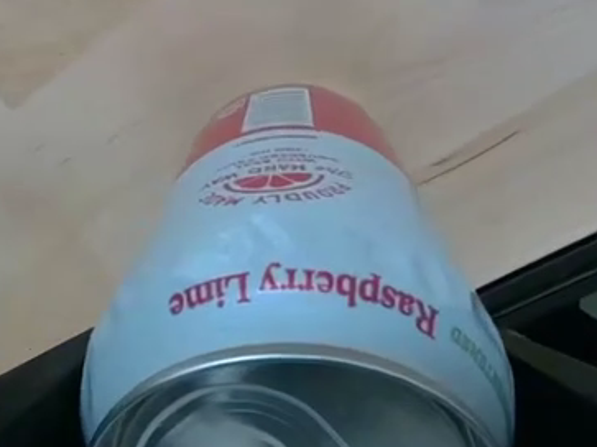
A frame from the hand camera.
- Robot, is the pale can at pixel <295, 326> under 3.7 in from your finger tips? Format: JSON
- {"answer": true}
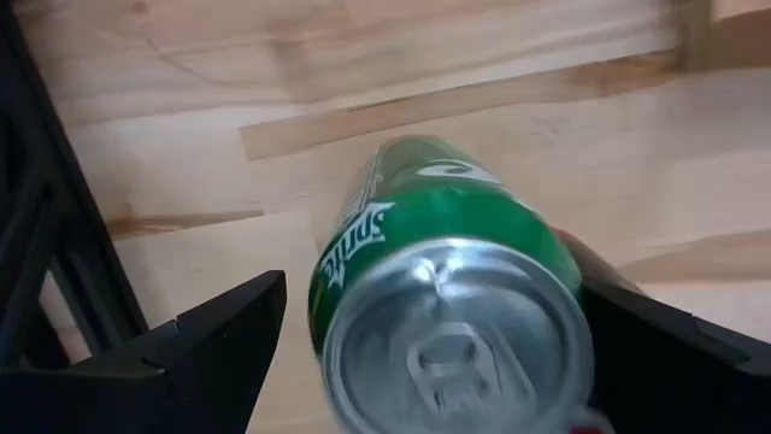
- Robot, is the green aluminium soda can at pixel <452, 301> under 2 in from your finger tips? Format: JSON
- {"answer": true}
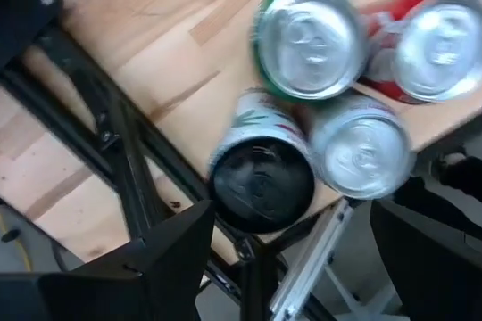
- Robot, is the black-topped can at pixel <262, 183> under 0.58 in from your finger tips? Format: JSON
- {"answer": false}
